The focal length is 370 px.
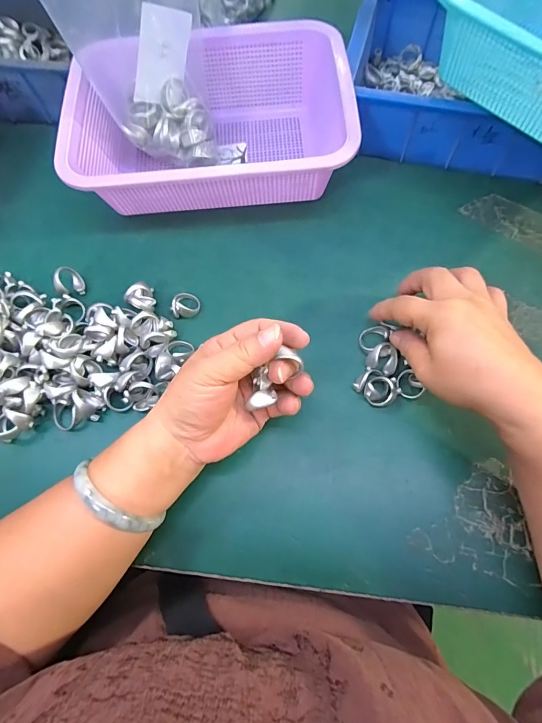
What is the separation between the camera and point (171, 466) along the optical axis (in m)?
0.245

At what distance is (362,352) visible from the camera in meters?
0.325

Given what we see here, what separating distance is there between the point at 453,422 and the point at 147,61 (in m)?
0.418

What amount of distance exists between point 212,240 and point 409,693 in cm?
37.6

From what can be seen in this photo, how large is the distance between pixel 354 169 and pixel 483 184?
13.3 cm

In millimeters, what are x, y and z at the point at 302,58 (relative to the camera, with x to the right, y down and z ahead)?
(33, -319, 391)

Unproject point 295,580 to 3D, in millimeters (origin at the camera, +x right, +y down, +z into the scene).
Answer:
(18, 159, 267)

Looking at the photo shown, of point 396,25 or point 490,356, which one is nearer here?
point 490,356

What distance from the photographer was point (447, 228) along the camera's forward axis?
364 millimetres

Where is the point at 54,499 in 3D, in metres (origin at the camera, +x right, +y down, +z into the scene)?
(-0.140, 0.089, 0.239)

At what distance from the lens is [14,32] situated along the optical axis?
0.468 metres

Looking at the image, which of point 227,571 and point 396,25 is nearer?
point 227,571

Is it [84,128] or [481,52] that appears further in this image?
[84,128]

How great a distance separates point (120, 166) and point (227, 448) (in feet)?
1.100

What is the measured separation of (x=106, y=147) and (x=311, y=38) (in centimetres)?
23.5

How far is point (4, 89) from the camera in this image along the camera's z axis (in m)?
0.411

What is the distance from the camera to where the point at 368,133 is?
0.380 meters

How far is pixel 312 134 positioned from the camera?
39.5 cm

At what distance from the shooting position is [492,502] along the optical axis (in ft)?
0.919

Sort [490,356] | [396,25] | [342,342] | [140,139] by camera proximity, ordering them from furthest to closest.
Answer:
[396,25], [140,139], [342,342], [490,356]

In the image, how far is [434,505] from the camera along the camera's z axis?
0.921ft

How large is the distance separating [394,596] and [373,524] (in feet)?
0.155

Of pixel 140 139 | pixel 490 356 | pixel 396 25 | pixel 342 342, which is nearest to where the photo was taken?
pixel 490 356
